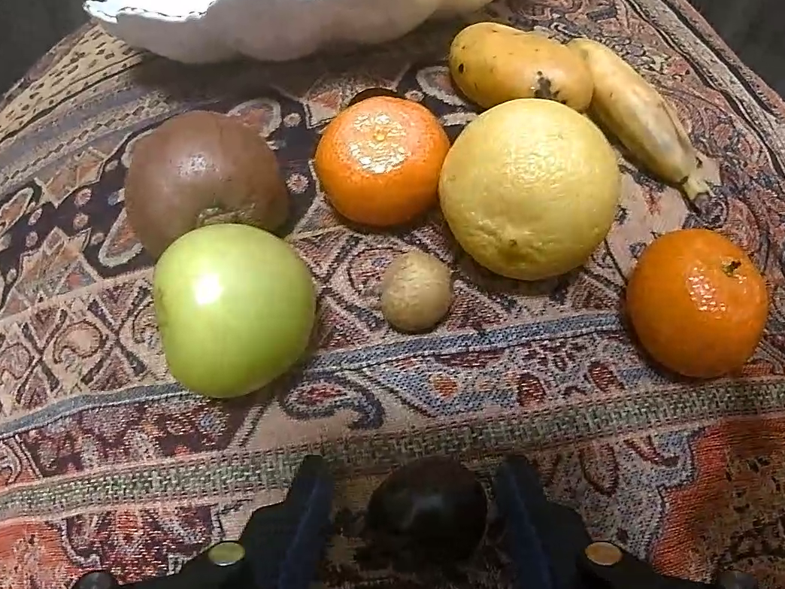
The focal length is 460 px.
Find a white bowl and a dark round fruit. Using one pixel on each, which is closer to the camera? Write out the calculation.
White bowl: pixel (174, 9), depth ≈ 13.7 cm
Dark round fruit: pixel (425, 515), depth ≈ 10.4 cm
Depths: 10.4 < 13.7
Closer: dark round fruit
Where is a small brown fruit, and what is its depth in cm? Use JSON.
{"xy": [203, 169], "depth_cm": 12.1}
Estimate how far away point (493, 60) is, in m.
0.155
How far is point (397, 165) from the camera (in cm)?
13.3
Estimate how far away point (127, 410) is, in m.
0.132
